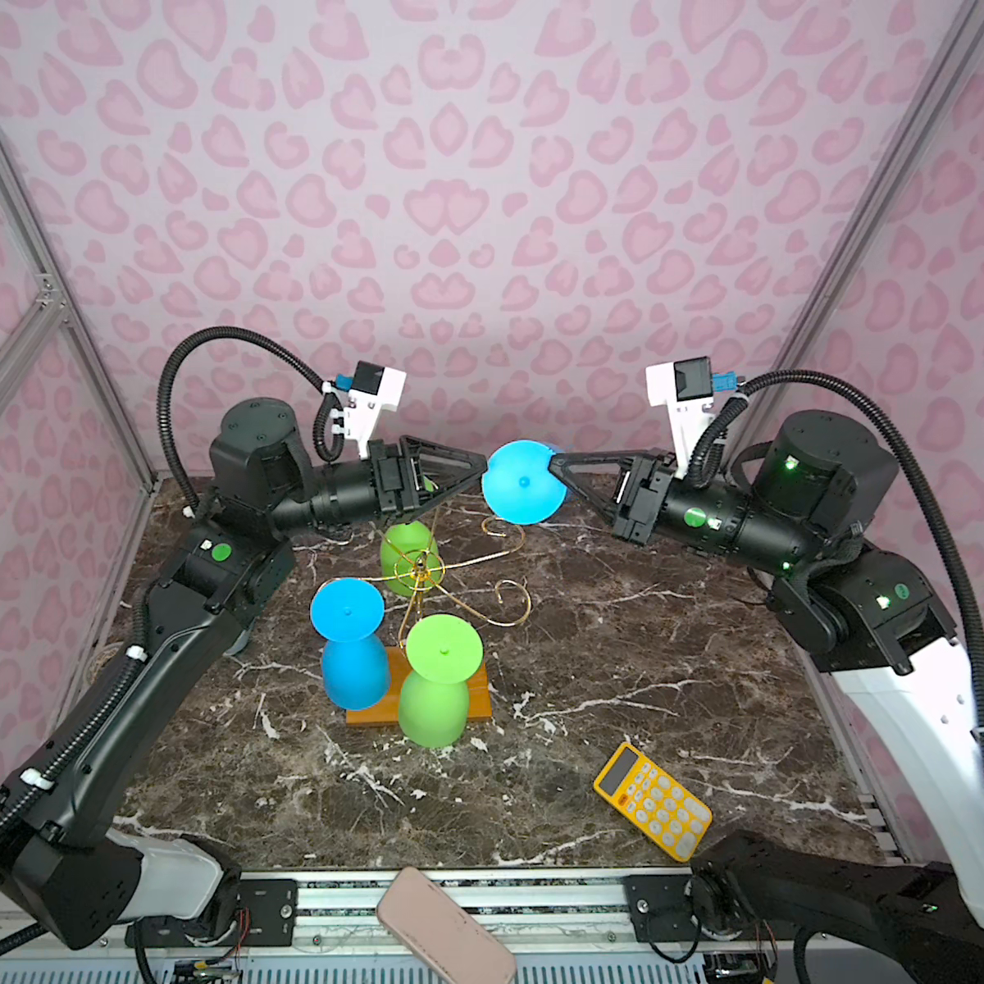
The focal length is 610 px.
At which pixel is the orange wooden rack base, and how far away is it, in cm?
(479, 693), 91.8 cm
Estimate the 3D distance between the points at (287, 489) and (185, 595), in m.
0.112
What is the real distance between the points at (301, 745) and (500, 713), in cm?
29.6
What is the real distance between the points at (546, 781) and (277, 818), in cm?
37.1
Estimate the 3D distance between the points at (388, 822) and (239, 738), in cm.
24.6
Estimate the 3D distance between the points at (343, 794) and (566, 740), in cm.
32.7
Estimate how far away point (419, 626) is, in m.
0.618
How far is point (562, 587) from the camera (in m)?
1.053
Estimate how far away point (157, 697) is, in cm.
43.2
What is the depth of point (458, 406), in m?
1.138
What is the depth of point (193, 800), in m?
0.842
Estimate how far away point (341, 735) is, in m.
0.897
